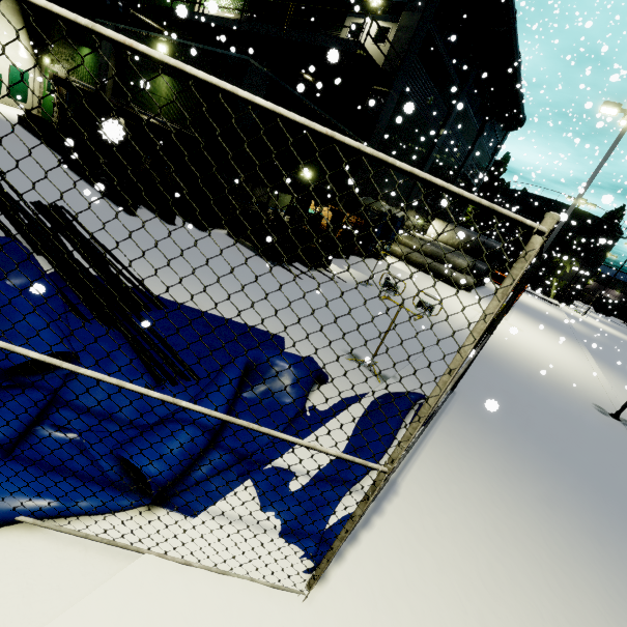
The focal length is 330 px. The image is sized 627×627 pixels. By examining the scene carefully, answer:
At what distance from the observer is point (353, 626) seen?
2.54m

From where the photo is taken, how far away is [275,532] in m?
2.93

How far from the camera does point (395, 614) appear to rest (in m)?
2.73

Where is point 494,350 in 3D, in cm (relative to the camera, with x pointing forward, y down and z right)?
(1111, 122, 602)

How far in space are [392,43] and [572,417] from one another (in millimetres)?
16341

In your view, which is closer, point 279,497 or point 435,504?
point 279,497

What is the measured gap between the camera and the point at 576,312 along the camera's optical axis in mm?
44784

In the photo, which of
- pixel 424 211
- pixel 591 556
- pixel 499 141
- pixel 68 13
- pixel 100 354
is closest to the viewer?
pixel 68 13

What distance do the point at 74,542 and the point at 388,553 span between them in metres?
2.62

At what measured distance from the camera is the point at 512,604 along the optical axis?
3.22 m

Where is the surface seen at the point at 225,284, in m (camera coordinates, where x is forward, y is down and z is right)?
(7.64, -0.68, -2.04)

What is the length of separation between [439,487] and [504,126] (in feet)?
123

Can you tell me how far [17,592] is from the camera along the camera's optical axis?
2.10 metres

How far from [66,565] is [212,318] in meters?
3.98

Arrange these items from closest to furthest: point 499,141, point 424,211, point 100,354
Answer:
point 100,354 < point 424,211 < point 499,141

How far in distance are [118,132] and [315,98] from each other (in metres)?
17.8

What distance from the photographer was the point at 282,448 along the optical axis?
389cm

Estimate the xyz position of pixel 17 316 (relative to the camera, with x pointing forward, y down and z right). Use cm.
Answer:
(346, 3, -312)

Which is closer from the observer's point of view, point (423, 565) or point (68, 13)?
point (68, 13)

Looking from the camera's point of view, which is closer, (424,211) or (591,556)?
(591,556)

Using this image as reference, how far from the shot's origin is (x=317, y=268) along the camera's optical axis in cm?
1218

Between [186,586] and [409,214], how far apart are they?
25919 millimetres

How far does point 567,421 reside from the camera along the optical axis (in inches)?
316
